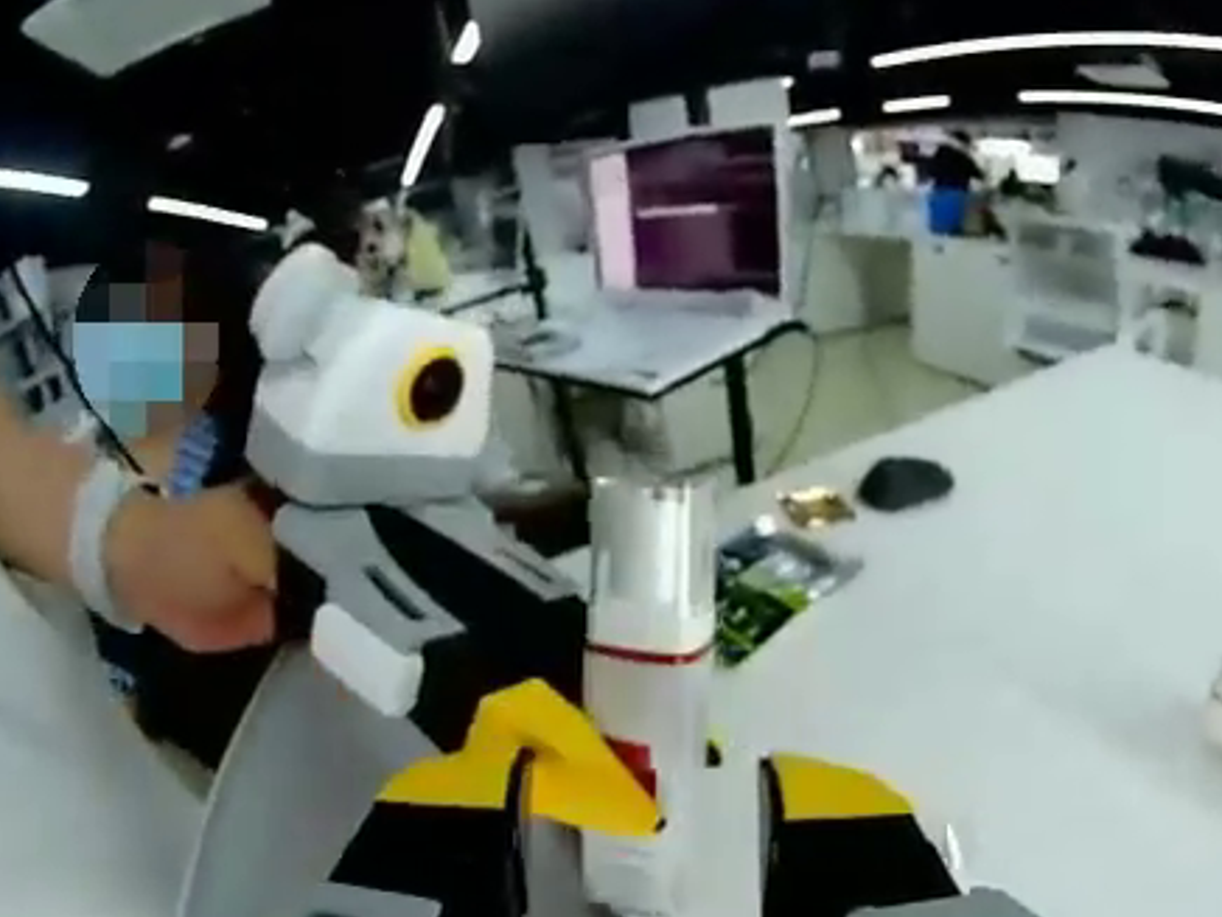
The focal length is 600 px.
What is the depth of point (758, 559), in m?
0.492
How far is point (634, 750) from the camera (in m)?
0.132
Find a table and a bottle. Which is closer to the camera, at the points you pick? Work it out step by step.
Table: at (1032, 623), depth ≈ 36.2 cm
Bottle: at (643, 680), depth ≈ 13.2 cm
Compare the depths: 13.2 < 36.2
Closer: bottle
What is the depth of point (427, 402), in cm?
17.7
